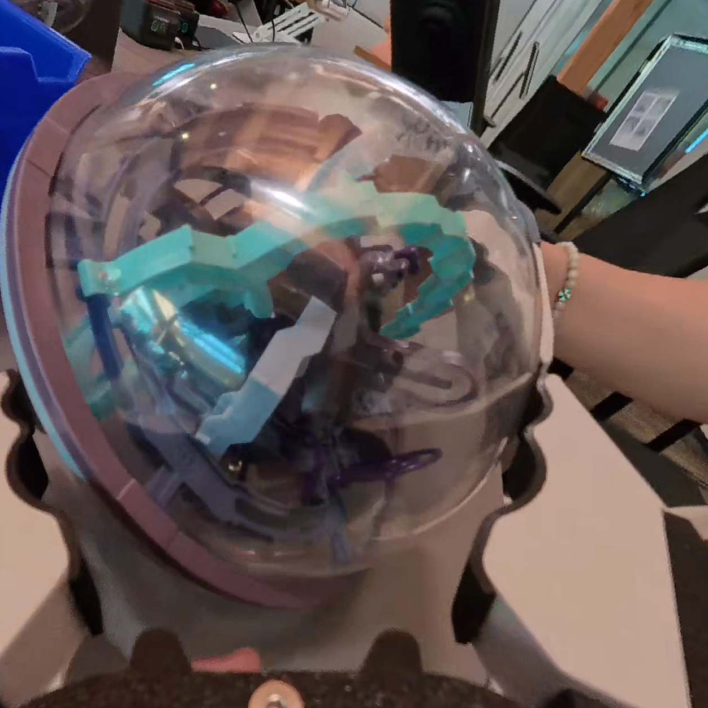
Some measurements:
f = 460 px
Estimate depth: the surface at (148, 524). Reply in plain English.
Relative to the camera, the surface at (148, 524) sits at a depth of 8.5 centimeters.

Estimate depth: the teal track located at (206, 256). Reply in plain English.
Relative to the camera, the teal track located at (206, 256) sits at a depth of 9.0 centimeters.

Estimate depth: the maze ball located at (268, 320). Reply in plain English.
Relative to the camera, the maze ball located at (268, 320) sits at a depth of 9.3 centimeters.

